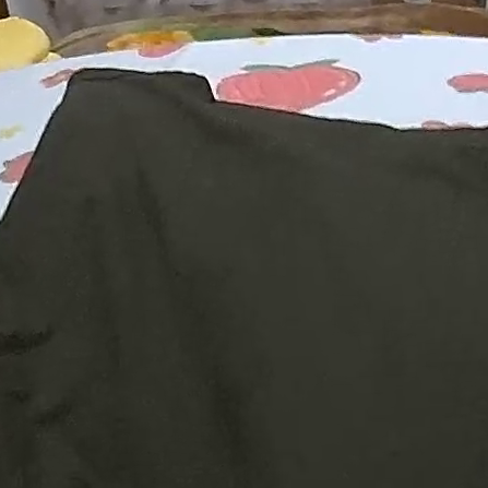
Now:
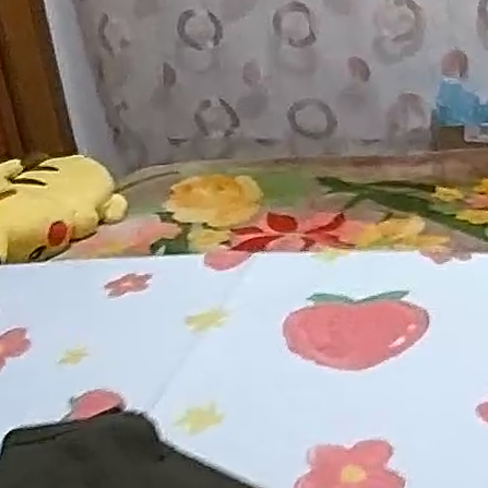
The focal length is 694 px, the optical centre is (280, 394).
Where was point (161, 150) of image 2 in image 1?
[96, 18]
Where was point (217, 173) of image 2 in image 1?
[153, 29]
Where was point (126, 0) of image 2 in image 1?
out of view
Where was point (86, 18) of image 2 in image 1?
out of view
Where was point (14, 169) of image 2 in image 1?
out of view
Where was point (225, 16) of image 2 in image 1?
out of view
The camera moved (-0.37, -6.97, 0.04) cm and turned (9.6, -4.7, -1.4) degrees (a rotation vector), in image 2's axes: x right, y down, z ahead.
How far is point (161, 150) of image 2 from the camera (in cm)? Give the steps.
Same point in image 1: (96, 18)
Lens distortion: too large to triangulate
Depth ≈ 226.2 cm
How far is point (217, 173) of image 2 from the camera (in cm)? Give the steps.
Same point in image 1: (153, 29)
Lens distortion: too large to triangulate
Depth ≈ 140.2 cm
